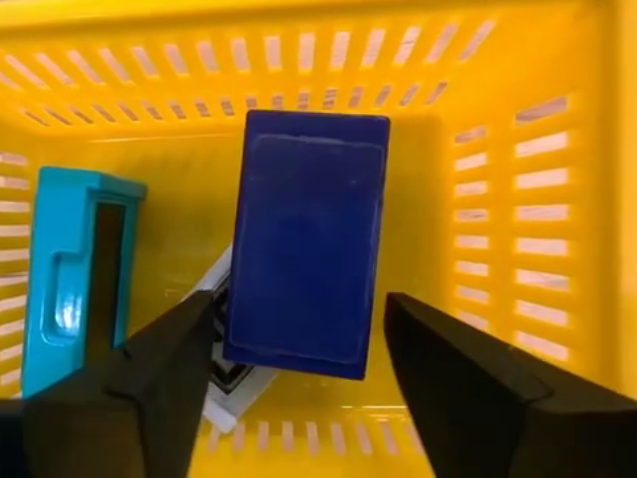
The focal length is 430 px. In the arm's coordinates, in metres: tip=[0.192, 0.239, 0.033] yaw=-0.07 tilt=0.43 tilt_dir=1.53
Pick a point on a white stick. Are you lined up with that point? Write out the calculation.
White stick: pixel (228, 379)
Spot straight below the gripper: (299, 317)
Gap right in the image ≈ -0.019 m
Gap up in the image ≈ -0.017 m
Image right, in the arm's axes = (cos(yaw), sin(yaw)) = (cos(-0.07), sin(-0.07)) = (0.998, -0.070)
Image up, in the arm's axes = (-sin(yaw), cos(yaw)) = (0.070, 0.998)
Move = gap right · image right + gap up · image up = -0.019 · (0.998, -0.070) + (-0.017) · (0.070, 0.998) = (-0.020, -0.016) m
Goal = tip + move = (0.192, 0.239) + (-0.020, -0.016) = (0.172, 0.223) m
Length of the move = √((-0.020)² + (-0.016)²) = 0.026 m
Lined up (within 0.02 m)? 0.026 ≥ 0.02, so no
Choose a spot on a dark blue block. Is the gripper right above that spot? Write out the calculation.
Dark blue block: pixel (305, 239)
Spot straight below the gripper: (299, 317)
Gap right in the image ≈ 0.000 m
Gap up in the image ≈ 0.019 m
Image right, in the arm's axes = (cos(yaw), sin(yaw)) = (cos(-0.07), sin(-0.07)) = (0.998, -0.070)
Image up, in the arm's axes = (-sin(yaw), cos(yaw)) = (0.070, 0.998)
Move = gap right · image right + gap up · image up = 0.000 · (0.998, -0.070) + 0.019 · (0.070, 0.998) = (0.001, 0.019) m
Goal = tip + move = (0.192, 0.239) + (0.001, 0.019) = (0.193, 0.258) m
Length of the move = √(0.001² + 0.019²) = 0.019 m
Lined up (within 0.02 m)? 0.019 < 0.02, so yes
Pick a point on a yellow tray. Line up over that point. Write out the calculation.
Yellow tray: pixel (575, 199)
Spot straight below the gripper: (299, 317)
Gap right in the image ≈ 0.051 m
Gap up in the image ≈ 0.026 m
Image right, in the arm's axes = (cos(yaw), sin(yaw)) = (cos(-0.07), sin(-0.07)) = (0.998, -0.070)
Image up, in the arm's axes = (-sin(yaw), cos(yaw)) = (0.070, 0.998)
Move = gap right · image right + gap up · image up = 0.051 · (0.998, -0.070) + 0.026 · (0.070, 0.998) = (0.053, 0.022) m
Goal = tip + move = (0.192, 0.239) + (0.053, 0.022) = (0.245, 0.261) m
Length of the move = √(0.053² + 0.022²) = 0.057 m
Already lined up (within 0.02 m)? 0.057 ≥ 0.02, so no
